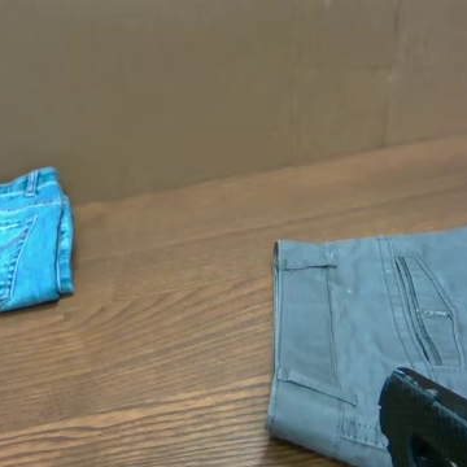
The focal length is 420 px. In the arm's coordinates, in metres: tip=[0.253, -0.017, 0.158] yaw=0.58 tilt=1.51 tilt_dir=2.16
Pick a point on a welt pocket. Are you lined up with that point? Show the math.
Welt pocket: pixel (427, 306)
Where the gripper would land if lowered vertically: below the picture
Gap right in the picture ≈ 0.175 m
Gap up in the picture ≈ 0.202 m
Picture right, in the arm's axes = (cos(yaw), sin(yaw)) = (cos(0.58), sin(0.58)) = (0.836, 0.548)
Picture up, in the arm's axes = (-sin(yaw), cos(yaw)) = (-0.548, 0.836)
Move = gap right × picture right + gap up × picture up = 0.175 × (0.836, 0.548) + 0.202 × (-0.548, 0.836) = (0.036, 0.265) m
New position = tip + move = (0.253, -0.017) + (0.036, 0.265) = (0.289, 0.248) m
Distance to move = √(0.036² + 0.265²) = 0.267 m
Lined up (within 0.02 m)? 0.267 ≥ 0.02, so no
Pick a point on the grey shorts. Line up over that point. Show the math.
Grey shorts: pixel (465, 304)
Where the gripper would land if lowered vertically: below the picture
Gap right in the picture ≈ 0.205 m
Gap up in the picture ≈ 0.202 m
Picture right, in the arm's axes = (cos(yaw), sin(yaw)) = (cos(0.58), sin(0.58)) = (0.836, 0.548)
Picture up, in the arm's axes = (-sin(yaw), cos(yaw)) = (-0.548, 0.836)
Move = gap right × picture right + gap up × picture up = 0.205 × (0.836, 0.548) + 0.202 × (-0.548, 0.836) = (0.061, 0.281) m
New position = tip + move = (0.253, -0.017) + (0.061, 0.281) = (0.314, 0.264) m
Distance to move = √(0.061² + 0.281²) = 0.288 m
Lined up before the move (within 0.02 m)? 0.288 ≥ 0.02, so no
